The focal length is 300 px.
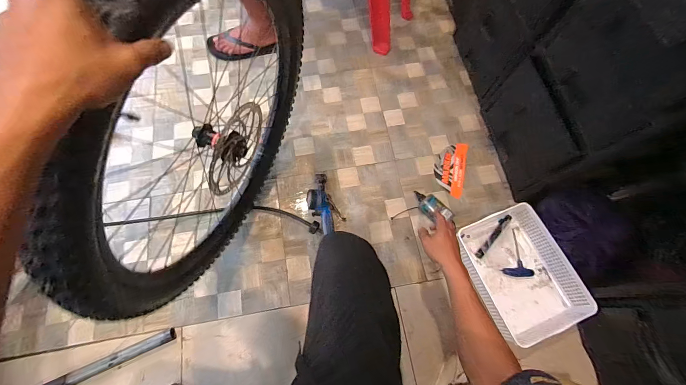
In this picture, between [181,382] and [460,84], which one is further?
[460,84]

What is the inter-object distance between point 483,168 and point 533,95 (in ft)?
0.865

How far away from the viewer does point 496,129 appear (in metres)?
1.023

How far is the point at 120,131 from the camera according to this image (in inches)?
39.45

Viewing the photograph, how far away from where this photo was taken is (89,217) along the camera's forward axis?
1.077 ft

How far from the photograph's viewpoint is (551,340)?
821mm

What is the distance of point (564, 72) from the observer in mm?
735

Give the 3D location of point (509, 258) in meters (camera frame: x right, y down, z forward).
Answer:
(0.494, 0.196, 0.895)

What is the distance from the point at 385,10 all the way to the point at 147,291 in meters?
1.088

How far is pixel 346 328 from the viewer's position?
0.565m

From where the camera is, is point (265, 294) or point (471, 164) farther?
point (471, 164)

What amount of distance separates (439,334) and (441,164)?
1.724 feet

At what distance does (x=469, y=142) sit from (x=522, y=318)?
57.2cm

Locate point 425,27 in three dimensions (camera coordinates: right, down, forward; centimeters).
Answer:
(33.9, -67.5, 123.6)

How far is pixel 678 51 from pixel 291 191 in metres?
0.880

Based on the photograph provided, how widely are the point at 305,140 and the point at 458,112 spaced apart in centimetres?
56.3

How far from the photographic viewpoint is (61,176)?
28.3 centimetres

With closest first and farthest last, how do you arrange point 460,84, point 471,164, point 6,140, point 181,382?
point 6,140 < point 181,382 < point 471,164 < point 460,84

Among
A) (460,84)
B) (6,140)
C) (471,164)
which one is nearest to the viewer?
(6,140)

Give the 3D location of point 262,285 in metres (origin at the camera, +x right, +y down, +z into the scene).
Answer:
(-0.233, 0.267, 0.870)

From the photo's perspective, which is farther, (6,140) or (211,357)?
(211,357)

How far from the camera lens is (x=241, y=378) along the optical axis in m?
0.782

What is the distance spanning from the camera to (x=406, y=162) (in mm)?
1020
